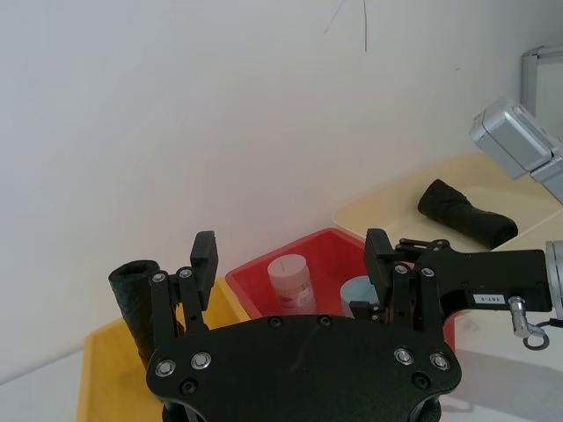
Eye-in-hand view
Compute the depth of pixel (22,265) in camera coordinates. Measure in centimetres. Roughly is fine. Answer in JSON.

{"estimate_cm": 43}

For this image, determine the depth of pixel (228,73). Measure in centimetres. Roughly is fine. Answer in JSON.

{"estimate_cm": 49}

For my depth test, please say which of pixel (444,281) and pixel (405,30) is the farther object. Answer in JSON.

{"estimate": "pixel (405,30)"}

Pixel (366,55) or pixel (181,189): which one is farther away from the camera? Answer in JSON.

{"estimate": "pixel (366,55)"}

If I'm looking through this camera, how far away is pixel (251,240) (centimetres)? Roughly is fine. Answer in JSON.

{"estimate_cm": 58}

